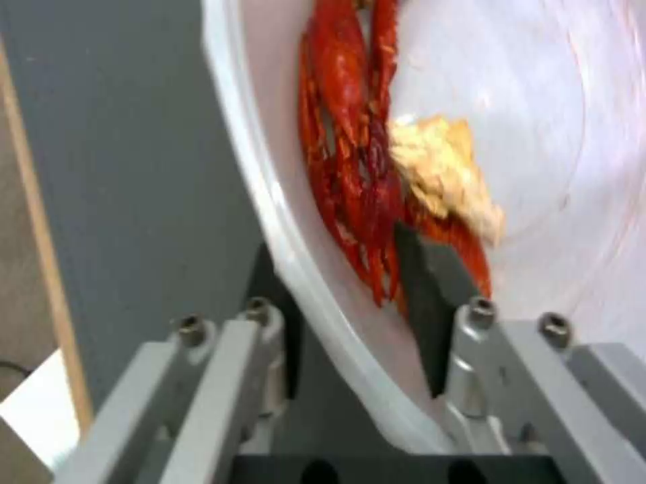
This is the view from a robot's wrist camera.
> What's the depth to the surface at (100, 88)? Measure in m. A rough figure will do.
Approx. 0.19 meters.
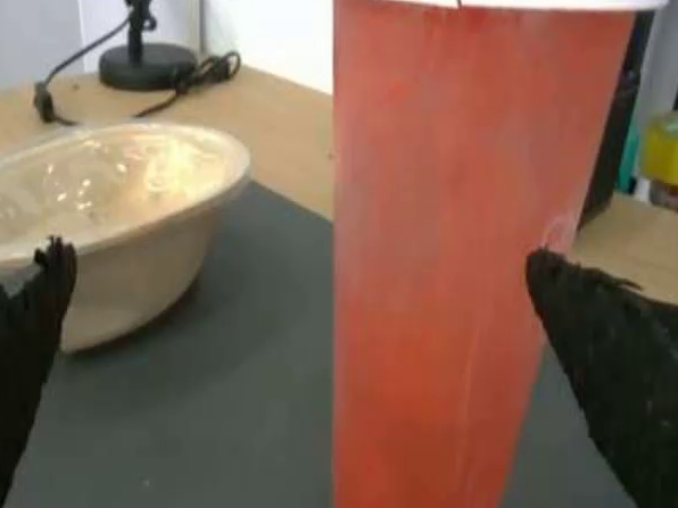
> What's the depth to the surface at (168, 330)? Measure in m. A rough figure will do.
Approx. 0.36 meters.
